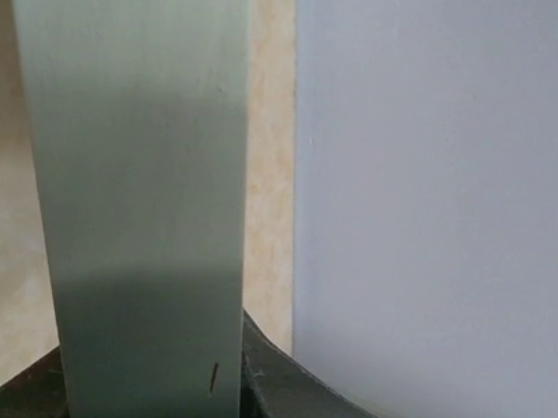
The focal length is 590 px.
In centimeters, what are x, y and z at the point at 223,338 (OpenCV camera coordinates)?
(-0.7, 1.7, 7.5)

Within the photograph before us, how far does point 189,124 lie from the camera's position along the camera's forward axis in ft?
0.21

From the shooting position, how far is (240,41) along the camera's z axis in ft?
0.21

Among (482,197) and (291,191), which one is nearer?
(482,197)

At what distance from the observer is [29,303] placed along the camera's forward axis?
378mm

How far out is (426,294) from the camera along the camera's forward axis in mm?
673

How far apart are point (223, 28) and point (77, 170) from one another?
0.02 metres

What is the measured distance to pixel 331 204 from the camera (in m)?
0.68

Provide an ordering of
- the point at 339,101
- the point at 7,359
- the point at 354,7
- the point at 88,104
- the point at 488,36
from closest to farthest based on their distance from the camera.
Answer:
1. the point at 88,104
2. the point at 7,359
3. the point at 488,36
4. the point at 354,7
5. the point at 339,101

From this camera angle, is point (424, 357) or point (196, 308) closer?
point (196, 308)

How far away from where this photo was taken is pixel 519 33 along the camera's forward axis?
52.7 centimetres

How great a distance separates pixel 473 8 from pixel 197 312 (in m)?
0.53

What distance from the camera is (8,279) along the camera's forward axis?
1.176 ft

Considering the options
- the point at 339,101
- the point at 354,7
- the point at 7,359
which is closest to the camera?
the point at 7,359

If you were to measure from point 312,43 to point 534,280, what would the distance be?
31.7 cm

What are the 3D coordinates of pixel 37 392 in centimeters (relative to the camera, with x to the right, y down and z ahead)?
(-3.4, 2.6, 7.8)

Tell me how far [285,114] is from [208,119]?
56.2cm

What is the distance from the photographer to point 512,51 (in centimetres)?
53.5

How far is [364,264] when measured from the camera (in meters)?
0.69

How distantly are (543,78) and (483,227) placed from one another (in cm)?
15.1

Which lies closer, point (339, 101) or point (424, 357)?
point (339, 101)

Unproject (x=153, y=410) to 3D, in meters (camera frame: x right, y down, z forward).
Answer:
(-0.017, 0.027, 0.076)

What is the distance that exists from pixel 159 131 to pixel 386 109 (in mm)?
563
